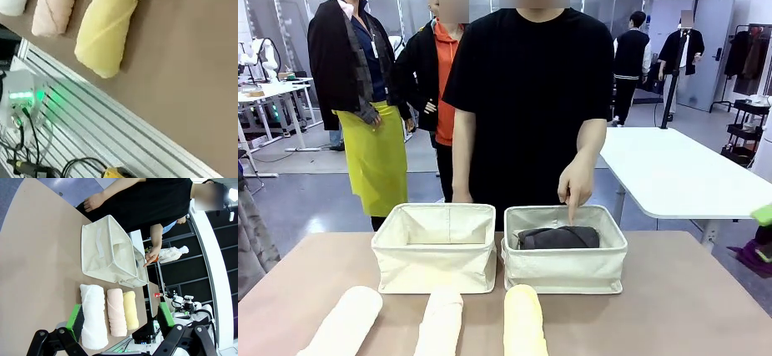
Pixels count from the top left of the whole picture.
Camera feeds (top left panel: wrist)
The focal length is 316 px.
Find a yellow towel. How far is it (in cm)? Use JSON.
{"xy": [114, 5], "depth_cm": 46.4}
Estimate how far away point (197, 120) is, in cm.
42.0
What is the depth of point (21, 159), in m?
1.11
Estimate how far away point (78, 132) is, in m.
0.87
